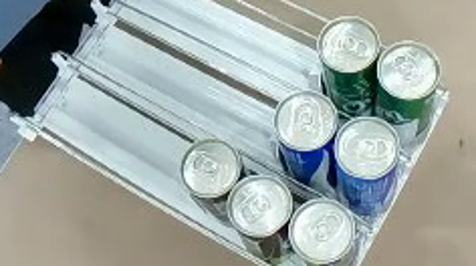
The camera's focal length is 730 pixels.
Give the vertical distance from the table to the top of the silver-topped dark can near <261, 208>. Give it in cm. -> 12.9
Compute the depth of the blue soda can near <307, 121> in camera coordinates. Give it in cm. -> 57.4
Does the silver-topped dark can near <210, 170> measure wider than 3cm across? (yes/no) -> yes
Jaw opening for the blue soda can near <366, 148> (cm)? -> 4.5
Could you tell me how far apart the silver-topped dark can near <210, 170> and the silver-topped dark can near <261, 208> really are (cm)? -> 5.3
